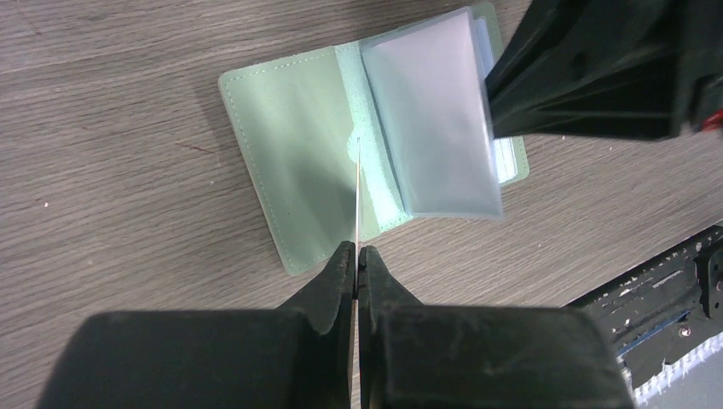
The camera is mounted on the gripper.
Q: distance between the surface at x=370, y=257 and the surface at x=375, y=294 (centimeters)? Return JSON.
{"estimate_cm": 3.3}
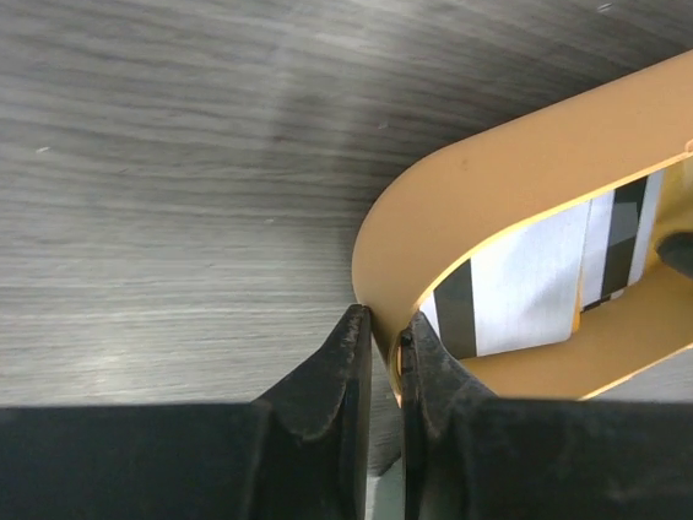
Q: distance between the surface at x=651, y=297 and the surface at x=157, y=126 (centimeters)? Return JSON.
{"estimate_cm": 18.7}
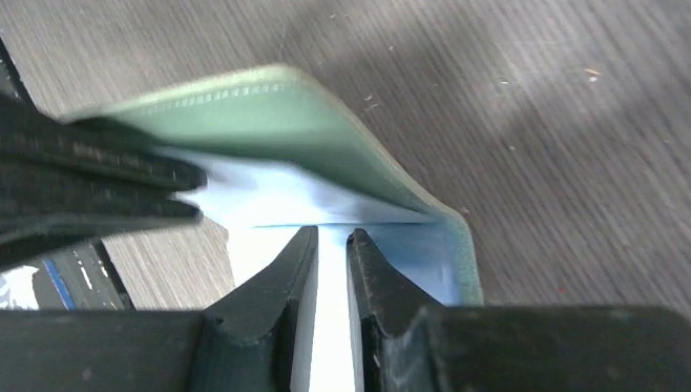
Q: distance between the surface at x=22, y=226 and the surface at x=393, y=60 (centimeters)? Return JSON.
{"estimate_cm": 10.8}
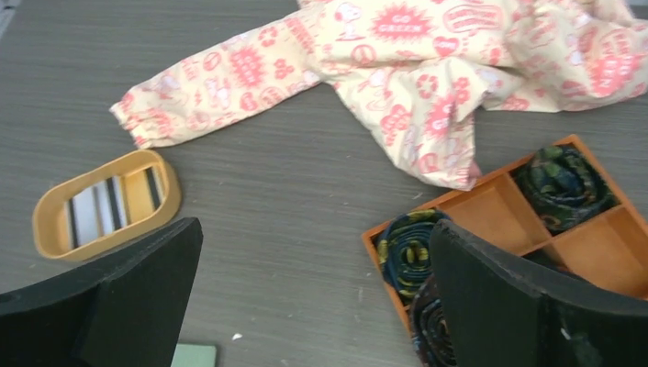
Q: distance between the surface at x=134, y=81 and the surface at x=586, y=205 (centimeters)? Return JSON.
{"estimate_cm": 63.5}
